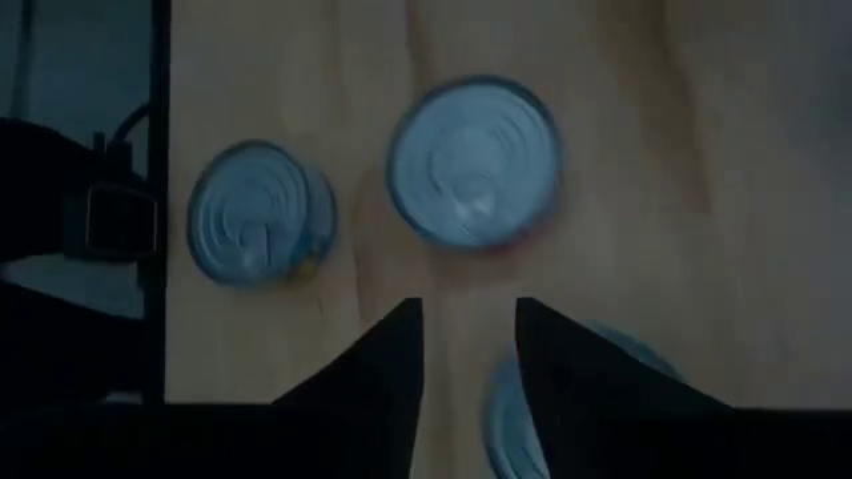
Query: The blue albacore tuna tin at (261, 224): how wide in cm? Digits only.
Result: 9.0
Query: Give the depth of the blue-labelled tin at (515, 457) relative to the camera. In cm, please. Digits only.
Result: 17.9
